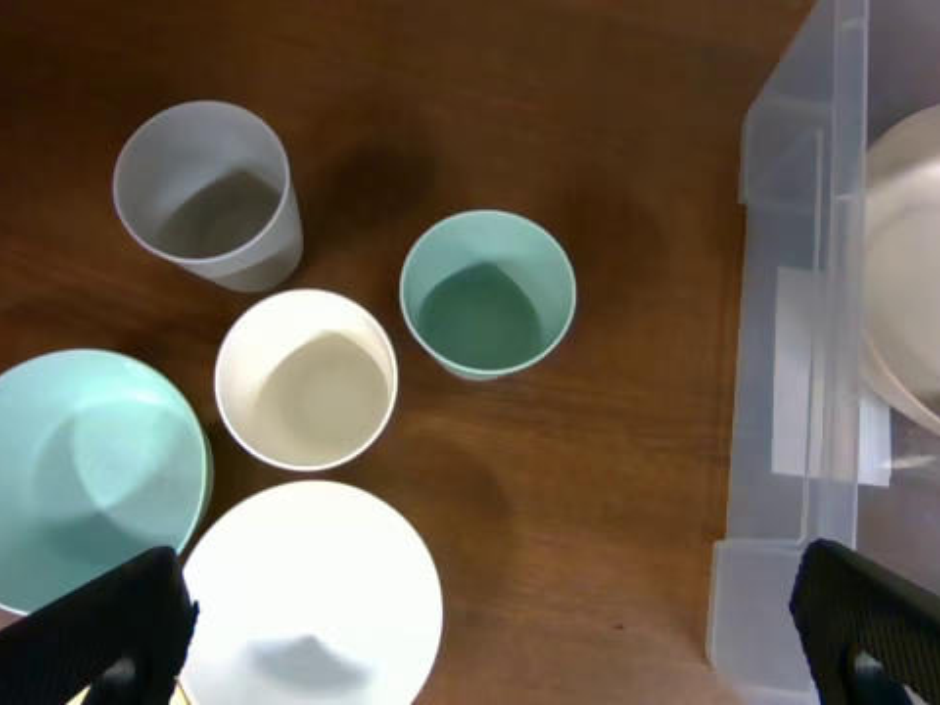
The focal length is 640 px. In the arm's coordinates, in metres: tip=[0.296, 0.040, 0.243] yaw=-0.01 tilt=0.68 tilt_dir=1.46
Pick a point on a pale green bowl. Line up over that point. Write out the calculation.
Pale green bowl: at (73, 459)
Spot straight below the gripper: (458, 520)
Error right in the image ≈ -0.202 m
Error up in the image ≈ 0.030 m
Image right, in the arm's axes = (cos(yaw), sin(yaw)) = (cos(-0.01), sin(-0.01)) = (1.000, -0.010)
Image up, in the arm's axes = (-sin(yaw), cos(yaw)) = (0.010, 1.000)
Move = error right × image right + error up × image up = -0.202 × (1.000, -0.010) + 0.030 × (0.010, 1.000) = (-0.202, 0.032) m
Target = tip + move = (0.296, 0.040) + (-0.202, 0.032) = (0.094, 0.072) m
Distance to move = √((-0.202)² + 0.032²) = 0.205 m
Lined up before the move (within 0.02 m)? 0.205 ≥ 0.02, so no
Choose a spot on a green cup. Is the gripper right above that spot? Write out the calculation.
Green cup: at (486, 271)
Spot straight below the gripper: (458, 520)
Error right in the image ≈ 0.012 m
Error up in the image ≈ 0.134 m
Image right, in the arm's axes = (cos(yaw), sin(yaw)) = (cos(-0.01), sin(-0.01)) = (1.000, -0.010)
Image up, in the arm's axes = (-sin(yaw), cos(yaw)) = (0.010, 1.000)
Move = error right × image right + error up × image up = 0.012 × (1.000, -0.010) + 0.134 × (0.010, 1.000) = (0.013, 0.134) m
Target = tip + move = (0.296, 0.040) + (0.013, 0.134) = (0.309, 0.174) m
Distance to move = √(0.013² + 0.134²) = 0.135 m
Lined up (within 0.02 m)? 0.135 ≥ 0.02, so no
